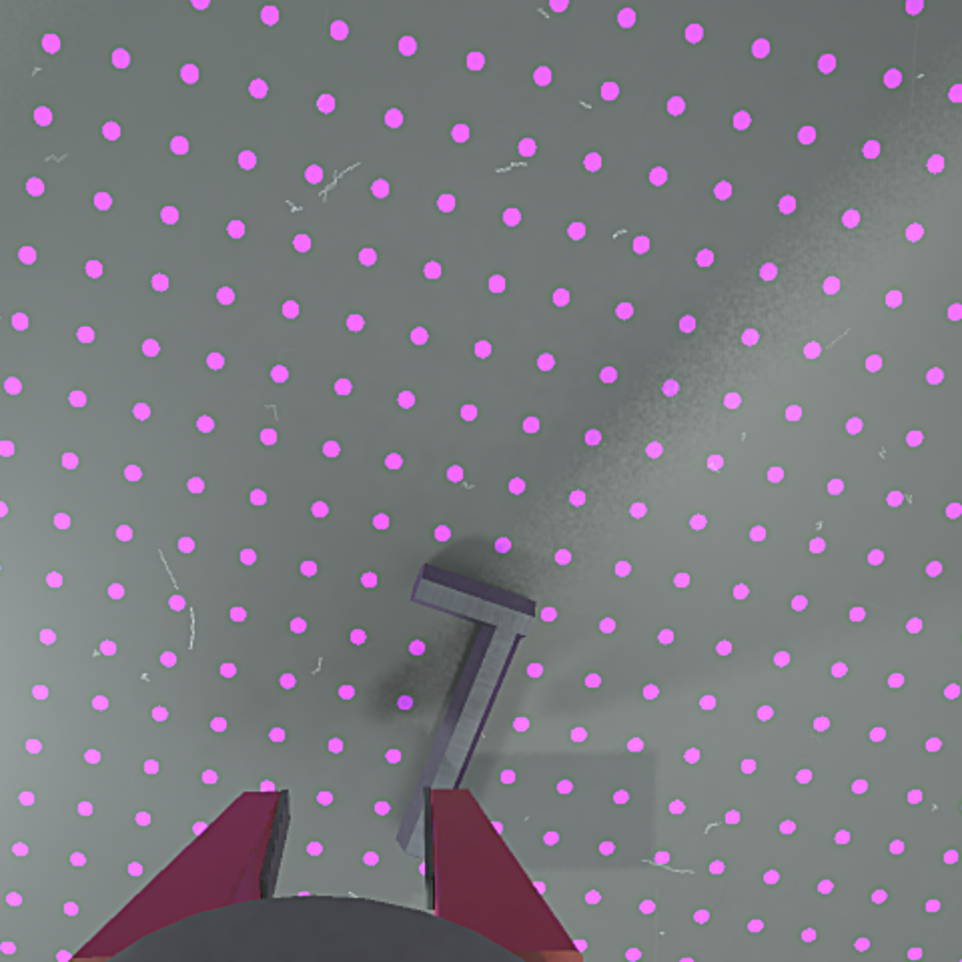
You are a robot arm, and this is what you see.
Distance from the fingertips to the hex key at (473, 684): 3 cm.
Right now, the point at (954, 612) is 11 cm from the gripper tips.
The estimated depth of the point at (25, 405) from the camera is 15 cm.
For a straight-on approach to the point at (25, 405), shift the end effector 6 cm to the left and 7 cm up.
